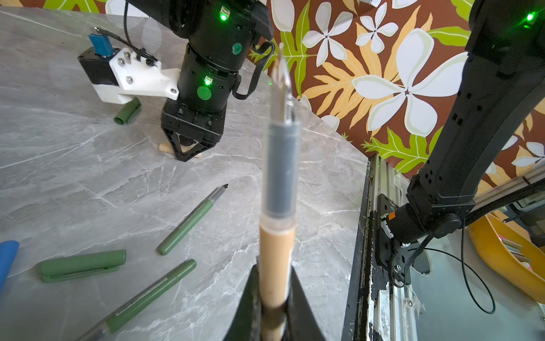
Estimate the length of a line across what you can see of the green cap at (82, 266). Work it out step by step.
Real span ≈ 1.8 cm
Endpoints: (81, 255), (84, 276)
Span in pixels = √((84 − 81)² + (276 − 255)²) = 21 px
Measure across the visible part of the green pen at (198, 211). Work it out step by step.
Real span ≈ 12.0 cm
Endpoints: (159, 253), (226, 183)
Span in pixels = √((226 − 159)² + (253 − 183)²) = 97 px
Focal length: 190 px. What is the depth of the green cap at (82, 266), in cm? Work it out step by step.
Distance from the camera = focal length × real span / span in pixels = 190 × 1.8 / 21 = 16.3 cm
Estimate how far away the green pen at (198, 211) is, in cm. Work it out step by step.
Distance from the camera = focal length × real span / span in pixels = 190 × 12.0 / 97 = 23.5 cm
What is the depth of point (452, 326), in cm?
33.8
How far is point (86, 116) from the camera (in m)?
0.265
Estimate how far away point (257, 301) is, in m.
0.070
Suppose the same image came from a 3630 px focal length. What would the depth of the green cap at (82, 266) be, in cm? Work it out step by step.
Distance from the camera = focal length × real span / span in pixels = 3630 × 1.8 / 21 = 311.1 cm
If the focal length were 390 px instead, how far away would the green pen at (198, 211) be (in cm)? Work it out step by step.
Distance from the camera = focal length × real span / span in pixels = 390 × 12.0 / 97 = 48.2 cm
